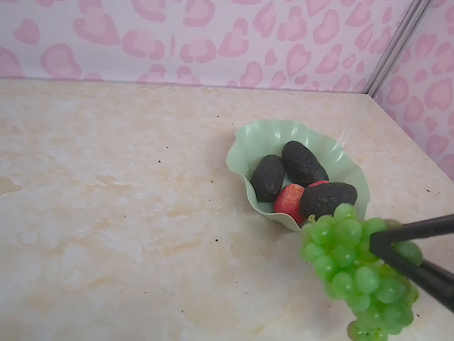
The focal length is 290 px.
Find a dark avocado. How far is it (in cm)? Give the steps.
Position in the image: (323, 196)
Edge pixels: (300, 205), (357, 193)
Apparent size = sqrt((357 - 300)**2 + (205 - 193)**2) = 58 px
True size ~ 8.2 cm
Depth = focal length * true size / apparent size = 290 * 8.2 / 58 = 41.0 cm
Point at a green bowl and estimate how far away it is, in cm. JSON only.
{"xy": [262, 136], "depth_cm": 48.1}
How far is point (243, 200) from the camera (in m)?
0.448
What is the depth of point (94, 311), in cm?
29.5
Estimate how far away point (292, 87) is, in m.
0.764
